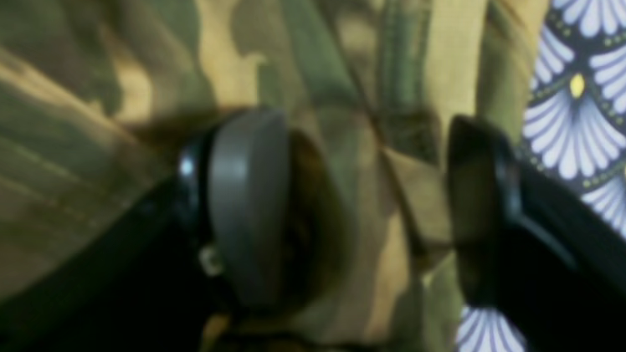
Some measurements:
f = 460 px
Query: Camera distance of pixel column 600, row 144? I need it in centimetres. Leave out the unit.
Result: 11.6
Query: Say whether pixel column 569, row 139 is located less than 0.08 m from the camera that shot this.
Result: no
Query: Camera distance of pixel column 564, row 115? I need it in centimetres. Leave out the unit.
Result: 11.6
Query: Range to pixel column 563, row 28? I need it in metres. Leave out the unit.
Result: 0.114
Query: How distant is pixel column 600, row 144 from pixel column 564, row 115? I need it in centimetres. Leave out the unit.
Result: 1.3
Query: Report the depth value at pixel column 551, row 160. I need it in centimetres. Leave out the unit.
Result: 11.7
